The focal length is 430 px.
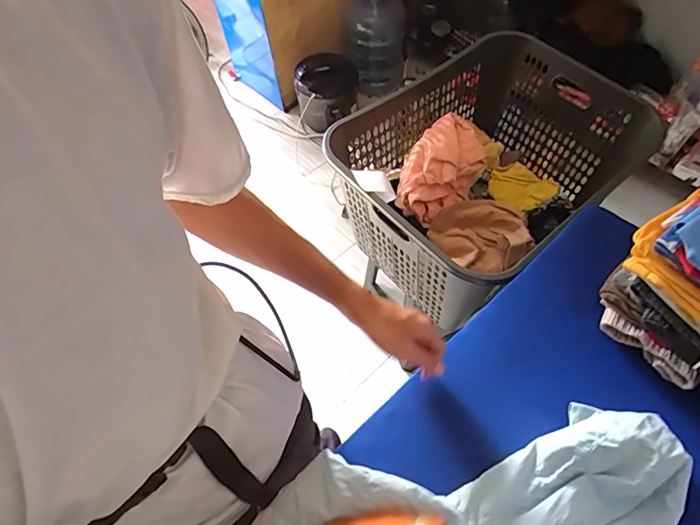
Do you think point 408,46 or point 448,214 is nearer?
point 448,214

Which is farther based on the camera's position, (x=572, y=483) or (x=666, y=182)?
(x=666, y=182)

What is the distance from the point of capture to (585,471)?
1.469 ft

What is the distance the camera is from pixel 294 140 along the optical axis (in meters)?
1.92

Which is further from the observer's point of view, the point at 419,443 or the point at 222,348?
the point at 419,443

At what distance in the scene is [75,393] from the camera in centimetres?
22.9

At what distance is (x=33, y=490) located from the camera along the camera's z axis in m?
0.24

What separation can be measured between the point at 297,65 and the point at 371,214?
125.6 centimetres

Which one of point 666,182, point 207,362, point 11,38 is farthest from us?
point 666,182

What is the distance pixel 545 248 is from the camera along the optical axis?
2.157ft

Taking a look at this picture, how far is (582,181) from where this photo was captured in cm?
99.3

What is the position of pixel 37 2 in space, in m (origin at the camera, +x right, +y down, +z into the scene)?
(-0.127, -0.106, 0.184)

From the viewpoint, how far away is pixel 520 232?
31.58 inches

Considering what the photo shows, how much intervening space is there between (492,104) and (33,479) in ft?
4.26

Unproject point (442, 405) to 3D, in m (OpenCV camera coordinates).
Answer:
(0.117, 0.179, 0.542)

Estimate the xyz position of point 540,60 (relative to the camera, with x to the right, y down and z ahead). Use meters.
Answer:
(0.408, -0.431, 0.909)

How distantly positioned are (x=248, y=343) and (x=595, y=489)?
0.39 meters

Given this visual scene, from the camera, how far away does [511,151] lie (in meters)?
1.06

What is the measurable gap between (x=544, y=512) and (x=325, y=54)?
183.6 cm

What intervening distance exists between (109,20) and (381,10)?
6.273ft

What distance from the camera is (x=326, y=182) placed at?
5.853 ft

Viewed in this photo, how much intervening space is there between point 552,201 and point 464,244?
0.31 metres

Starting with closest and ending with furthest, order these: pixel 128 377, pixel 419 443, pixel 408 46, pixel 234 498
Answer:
pixel 128 377
pixel 234 498
pixel 419 443
pixel 408 46
